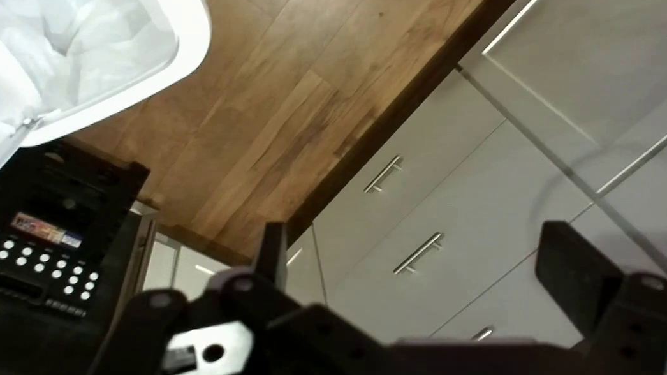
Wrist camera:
Prompt: How far is point [61, 29] from me, looking through this camera in inches? Just the number.
Response: 29.2

Prompt: Determine the distance from point [278, 37] to the translucent white liner located at [88, 32]. (in inches) Just the number.
Response: 21.0

Prompt: The translucent white liner located at [88, 32] and point [278, 37]: which of them is farther from the lens?
Response: point [278, 37]

